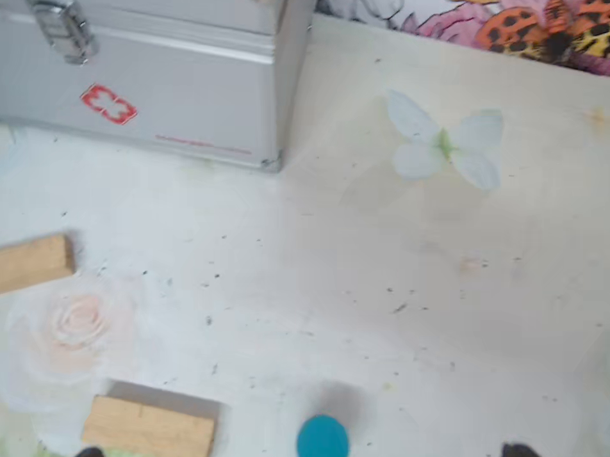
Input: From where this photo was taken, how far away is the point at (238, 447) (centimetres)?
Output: 26.7 centimeters.
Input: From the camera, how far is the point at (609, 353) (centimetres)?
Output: 30.2 centimeters.
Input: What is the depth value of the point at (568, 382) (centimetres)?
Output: 29.3 centimeters.
